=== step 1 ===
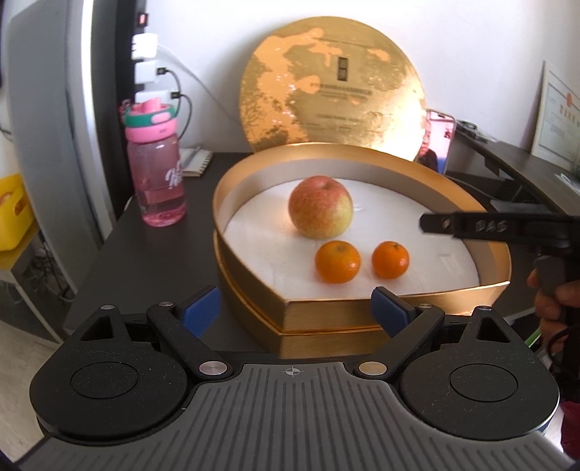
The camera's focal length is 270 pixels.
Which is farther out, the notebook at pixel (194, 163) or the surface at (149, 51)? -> The notebook at pixel (194, 163).
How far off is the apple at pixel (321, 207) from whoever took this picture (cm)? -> 29.8 cm.
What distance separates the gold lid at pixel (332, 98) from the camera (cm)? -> 43.8 cm.
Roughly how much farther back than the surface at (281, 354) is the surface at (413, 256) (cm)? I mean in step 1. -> 11.1 cm.
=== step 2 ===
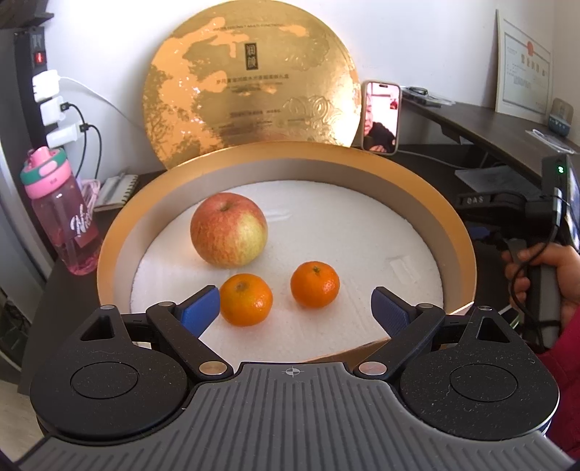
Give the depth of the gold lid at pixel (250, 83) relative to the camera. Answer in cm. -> 37.1 cm.
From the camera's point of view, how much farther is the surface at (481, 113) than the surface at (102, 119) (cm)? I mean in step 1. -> 21.1 cm.
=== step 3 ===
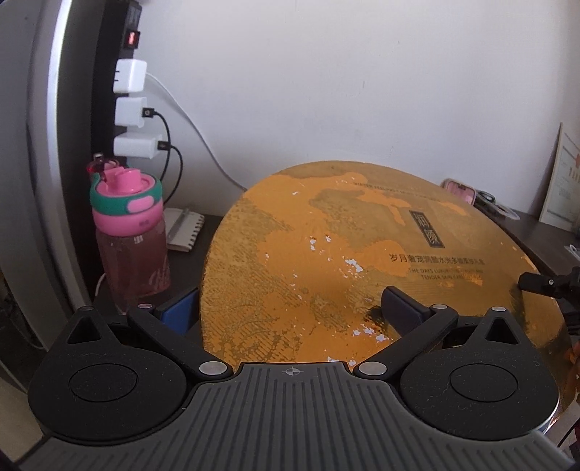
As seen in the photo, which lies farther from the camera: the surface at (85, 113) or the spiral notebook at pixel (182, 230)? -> The spiral notebook at pixel (182, 230).
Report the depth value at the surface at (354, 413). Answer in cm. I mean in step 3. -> 4.5 cm.
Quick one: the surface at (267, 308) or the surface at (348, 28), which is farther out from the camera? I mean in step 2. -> The surface at (348, 28).
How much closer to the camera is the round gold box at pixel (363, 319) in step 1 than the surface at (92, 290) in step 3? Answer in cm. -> 14.2 cm.
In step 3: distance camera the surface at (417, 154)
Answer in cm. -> 48.7 cm.
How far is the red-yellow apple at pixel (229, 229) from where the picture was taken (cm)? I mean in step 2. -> 24.2 cm.
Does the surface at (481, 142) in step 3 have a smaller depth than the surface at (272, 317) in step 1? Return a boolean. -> False
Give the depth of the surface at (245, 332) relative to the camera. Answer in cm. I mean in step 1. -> 24.3 cm.
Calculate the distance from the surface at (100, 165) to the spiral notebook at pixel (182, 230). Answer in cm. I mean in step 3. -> 20.0 cm.
